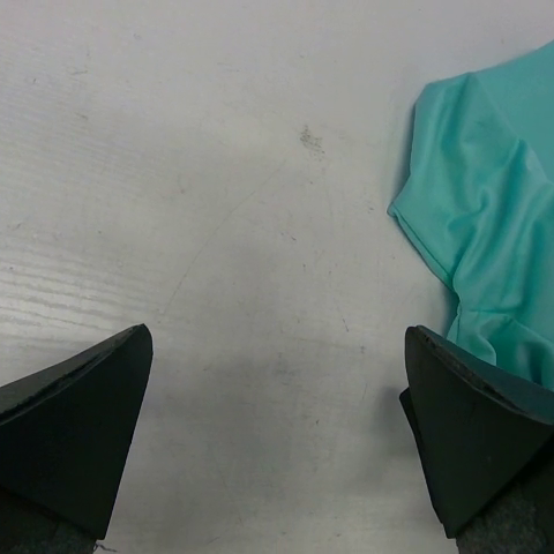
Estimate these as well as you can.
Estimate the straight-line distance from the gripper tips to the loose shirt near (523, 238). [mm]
234 mm
